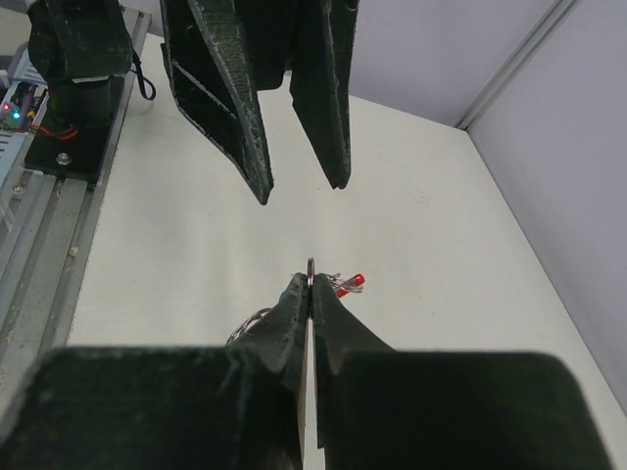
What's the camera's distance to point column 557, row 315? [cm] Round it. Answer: 62
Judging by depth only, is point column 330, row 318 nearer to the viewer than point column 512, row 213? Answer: Yes
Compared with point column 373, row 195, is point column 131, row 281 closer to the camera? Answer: Yes
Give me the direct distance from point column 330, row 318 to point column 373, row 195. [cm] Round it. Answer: 53
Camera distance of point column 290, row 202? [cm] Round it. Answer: 53
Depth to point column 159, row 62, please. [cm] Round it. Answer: 60
